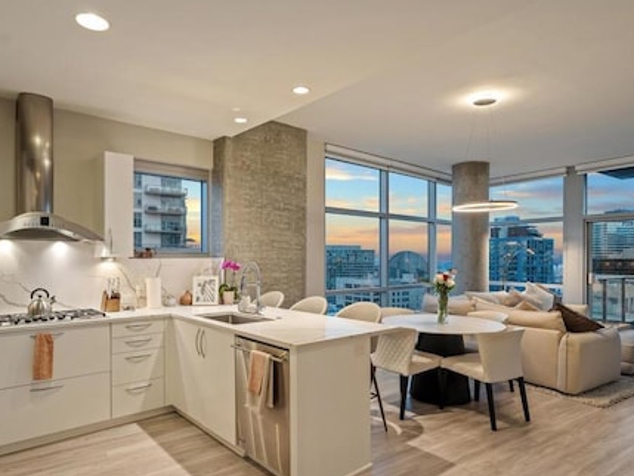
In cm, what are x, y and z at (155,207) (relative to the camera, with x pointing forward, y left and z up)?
(443, 163, 30)

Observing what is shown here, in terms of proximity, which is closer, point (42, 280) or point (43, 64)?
point (43, 64)

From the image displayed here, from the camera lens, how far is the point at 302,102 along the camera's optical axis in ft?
12.4

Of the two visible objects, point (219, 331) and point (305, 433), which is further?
point (219, 331)

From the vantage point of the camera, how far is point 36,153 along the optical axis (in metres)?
3.46

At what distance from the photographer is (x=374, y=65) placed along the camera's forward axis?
121 inches

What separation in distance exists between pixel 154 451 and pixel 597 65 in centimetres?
451

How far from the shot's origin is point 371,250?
22.6ft

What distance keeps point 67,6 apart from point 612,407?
5.03 meters

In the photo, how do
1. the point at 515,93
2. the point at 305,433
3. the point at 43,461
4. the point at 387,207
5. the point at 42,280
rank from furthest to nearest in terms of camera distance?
1. the point at 387,207
2. the point at 515,93
3. the point at 42,280
4. the point at 43,461
5. the point at 305,433

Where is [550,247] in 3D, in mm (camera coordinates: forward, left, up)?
(8072, -4162, -193)

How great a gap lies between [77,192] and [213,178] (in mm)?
1372

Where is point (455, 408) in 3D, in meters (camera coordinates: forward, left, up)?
(3.88, -1.23, -1.52)

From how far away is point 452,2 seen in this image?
7.67ft

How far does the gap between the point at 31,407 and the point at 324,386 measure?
2.13 metres

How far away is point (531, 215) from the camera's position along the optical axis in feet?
27.2

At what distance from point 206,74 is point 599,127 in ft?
15.5

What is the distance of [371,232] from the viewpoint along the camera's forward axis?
689cm

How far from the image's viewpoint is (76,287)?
381 cm

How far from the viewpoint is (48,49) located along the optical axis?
9.12 ft

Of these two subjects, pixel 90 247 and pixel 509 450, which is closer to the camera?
pixel 509 450

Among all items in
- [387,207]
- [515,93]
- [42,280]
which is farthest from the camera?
[387,207]

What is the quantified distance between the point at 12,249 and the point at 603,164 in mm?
7938
